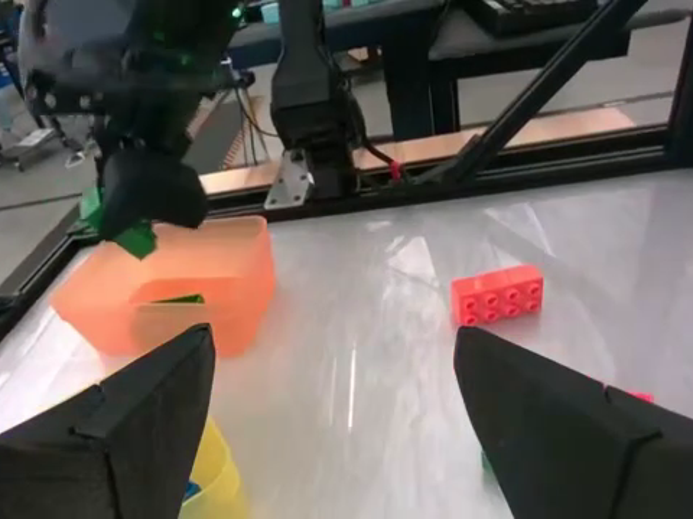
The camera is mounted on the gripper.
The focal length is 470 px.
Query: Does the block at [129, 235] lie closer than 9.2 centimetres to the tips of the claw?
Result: No
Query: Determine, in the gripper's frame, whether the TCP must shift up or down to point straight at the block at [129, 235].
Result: Down
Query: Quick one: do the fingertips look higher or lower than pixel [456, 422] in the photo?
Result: Higher
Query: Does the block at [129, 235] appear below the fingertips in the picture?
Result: No
